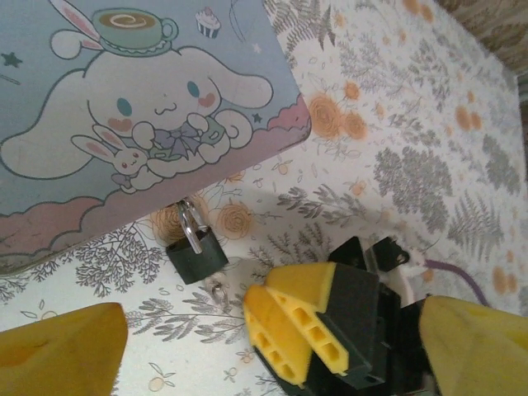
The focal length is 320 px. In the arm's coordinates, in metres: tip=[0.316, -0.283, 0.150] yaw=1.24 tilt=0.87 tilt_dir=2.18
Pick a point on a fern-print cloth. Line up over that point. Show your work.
Fern-print cloth: pixel (411, 156)
Where the gripper would land: (150, 290)
Error right in the image ≈ 0.290 m
Error up in the image ≈ 0.141 m
Image right, in the arm's axes = (cos(yaw), sin(yaw)) = (cos(1.24), sin(1.24)) = (0.325, 0.946)
Image up, in the arm's axes = (-sin(yaw), cos(yaw)) = (-0.946, 0.325)
Move = error right · image right + error up · image up = 0.290 · (0.325, 0.946) + 0.141 · (-0.946, 0.325) = (-0.039, 0.320) m
Target = tip + move = (0.316, -0.283) + (-0.039, 0.320) = (0.277, 0.037) m
Distance to move = √((-0.039)² + 0.320²) = 0.322 m
Lined up already (within 0.02 m)? 0.322 ≥ 0.02, so no
